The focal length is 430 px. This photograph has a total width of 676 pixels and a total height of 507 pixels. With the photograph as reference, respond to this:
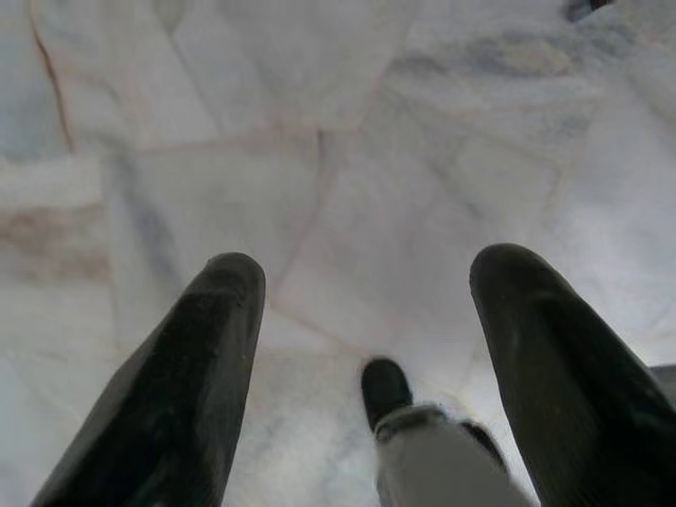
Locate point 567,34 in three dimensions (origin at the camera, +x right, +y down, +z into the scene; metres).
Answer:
(0.350, -0.341, 0.662)

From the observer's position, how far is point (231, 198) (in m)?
0.652

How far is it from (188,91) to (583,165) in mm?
618

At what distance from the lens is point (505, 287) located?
0.087 m

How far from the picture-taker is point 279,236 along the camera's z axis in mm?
646

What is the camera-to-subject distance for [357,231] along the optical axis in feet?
2.116

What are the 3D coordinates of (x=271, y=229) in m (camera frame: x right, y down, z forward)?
(-0.105, -0.037, 0.647)

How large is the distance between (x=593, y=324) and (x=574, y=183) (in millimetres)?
671

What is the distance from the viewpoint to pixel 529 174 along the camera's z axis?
0.649m

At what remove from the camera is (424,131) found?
0.654m

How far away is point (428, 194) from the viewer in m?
0.648

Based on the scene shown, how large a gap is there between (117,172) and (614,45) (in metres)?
0.792

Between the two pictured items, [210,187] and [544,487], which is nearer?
[544,487]

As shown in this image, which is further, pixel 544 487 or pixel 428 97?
pixel 428 97

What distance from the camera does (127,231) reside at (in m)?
0.655

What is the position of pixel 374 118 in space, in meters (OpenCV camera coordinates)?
(0.050, -0.206, 0.656)

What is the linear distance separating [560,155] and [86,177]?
729mm

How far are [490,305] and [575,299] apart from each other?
0.072ft

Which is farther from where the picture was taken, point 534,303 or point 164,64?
point 164,64

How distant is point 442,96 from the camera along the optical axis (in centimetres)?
65.8

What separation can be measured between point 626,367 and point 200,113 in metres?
0.697
